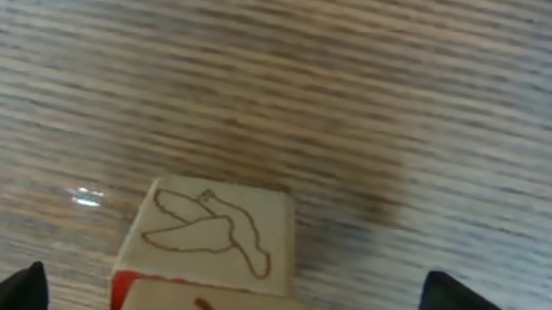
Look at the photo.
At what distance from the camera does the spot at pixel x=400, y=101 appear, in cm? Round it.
Approximately 10 centimetres.

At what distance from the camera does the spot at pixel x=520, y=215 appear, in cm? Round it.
Approximately 11 centimetres.

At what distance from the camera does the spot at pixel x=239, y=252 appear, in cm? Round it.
Approximately 9 centimetres.

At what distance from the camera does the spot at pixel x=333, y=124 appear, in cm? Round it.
Approximately 10 centimetres.

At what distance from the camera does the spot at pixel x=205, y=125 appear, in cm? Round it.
Approximately 10 centimetres.

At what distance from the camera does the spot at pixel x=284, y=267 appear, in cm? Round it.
Approximately 9 centimetres.

